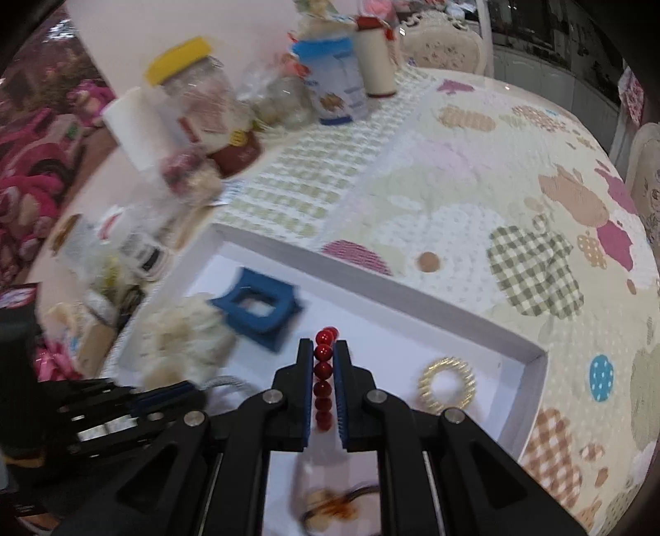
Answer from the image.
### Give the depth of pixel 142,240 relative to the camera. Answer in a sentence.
Its depth is about 26.8 cm.

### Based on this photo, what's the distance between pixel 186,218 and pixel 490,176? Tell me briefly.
Looks like 41.8 cm.

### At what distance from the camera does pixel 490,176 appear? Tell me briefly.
23.2 cm from the camera.

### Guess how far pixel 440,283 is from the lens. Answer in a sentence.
It's 19.0 cm away.

